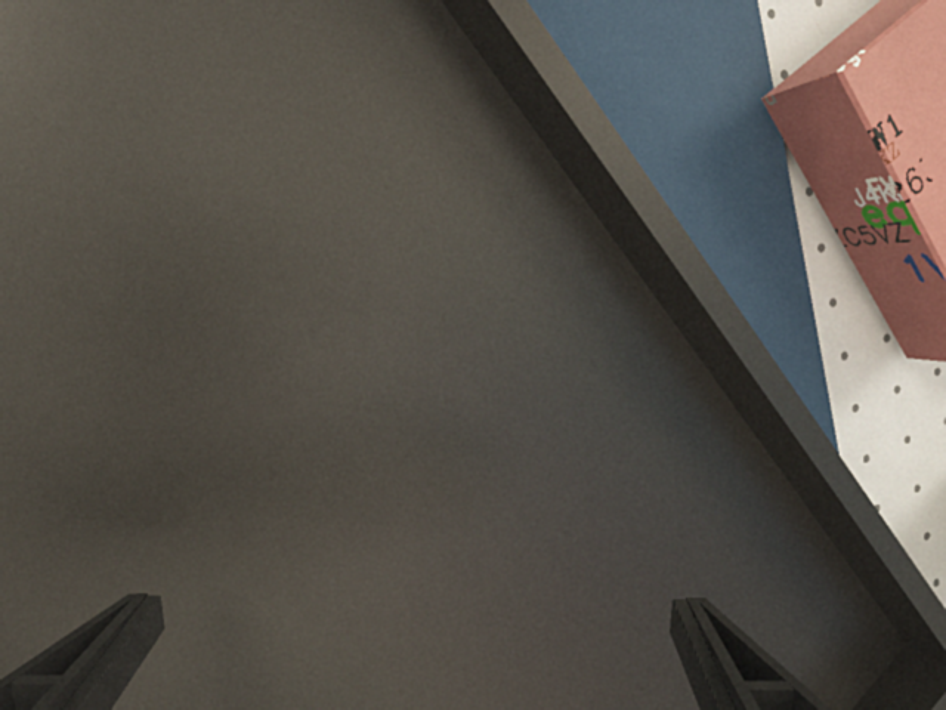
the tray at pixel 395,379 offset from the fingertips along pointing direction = 41 mm
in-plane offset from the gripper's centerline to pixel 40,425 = left by 68 mm, up by 24 mm
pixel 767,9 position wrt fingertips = right by 78 mm, up by 103 mm, forward by 90 mm
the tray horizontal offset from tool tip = left by 7 mm
